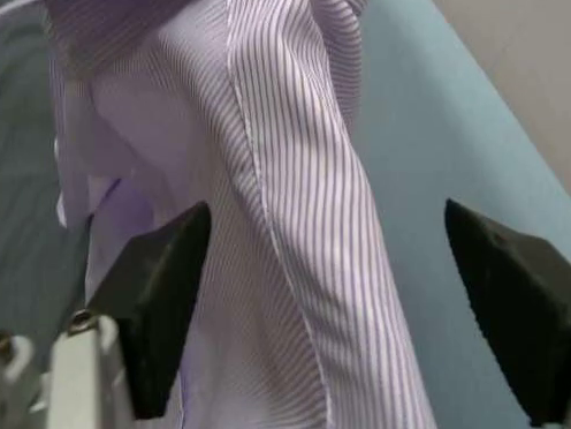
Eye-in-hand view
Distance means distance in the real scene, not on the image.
point-to-point distance the point at (x=28, y=62)–the point at (x=14, y=120)	10 centimetres
depth of the point at (x=28, y=62)	68 centimetres
camera-to-point at (x=20, y=96) distance	65 centimetres
the point at (x=30, y=294) depth from viewpoint	51 centimetres
